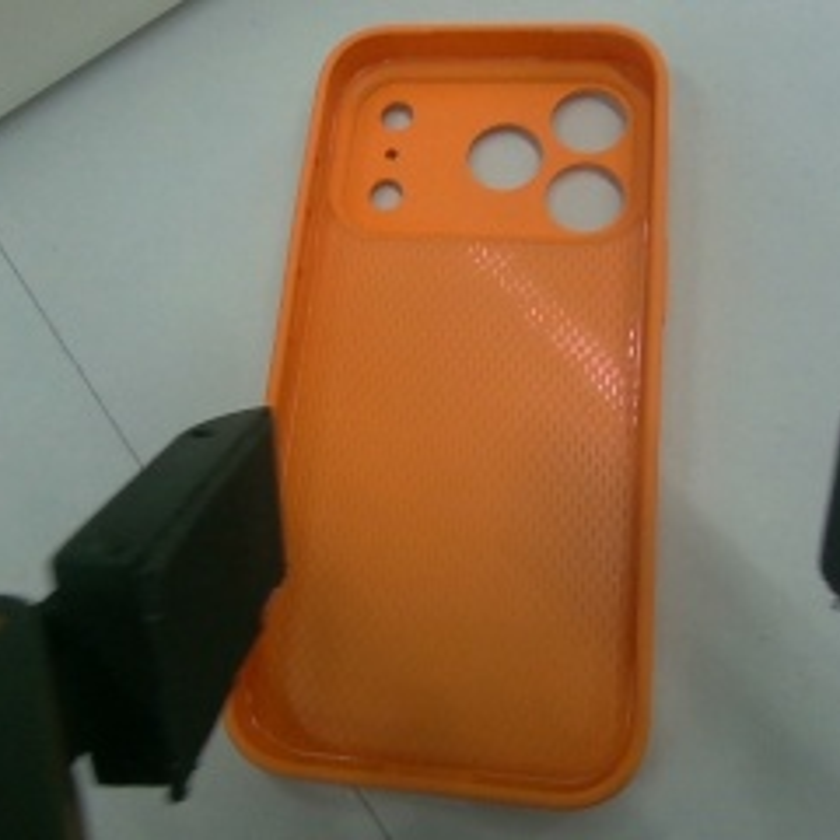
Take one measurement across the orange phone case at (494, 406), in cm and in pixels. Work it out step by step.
Physical size ≈ 7.6 cm
Edge pixels: (271, 380), (657, 425)
Apparent size = sqrt((657 - 271)^2 + (425 - 380)^2) = 389 px
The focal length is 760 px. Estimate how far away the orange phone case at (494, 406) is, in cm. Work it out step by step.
Depth = focal length * physical size / apparent size = 760 * 7.6 / 389 = 14.8 cm
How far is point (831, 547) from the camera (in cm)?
9.6
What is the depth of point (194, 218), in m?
0.173
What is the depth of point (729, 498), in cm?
14.4
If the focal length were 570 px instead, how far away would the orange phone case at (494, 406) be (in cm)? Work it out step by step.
Depth = focal length * physical size / apparent size = 570 * 7.6 / 389 = 11.1 cm
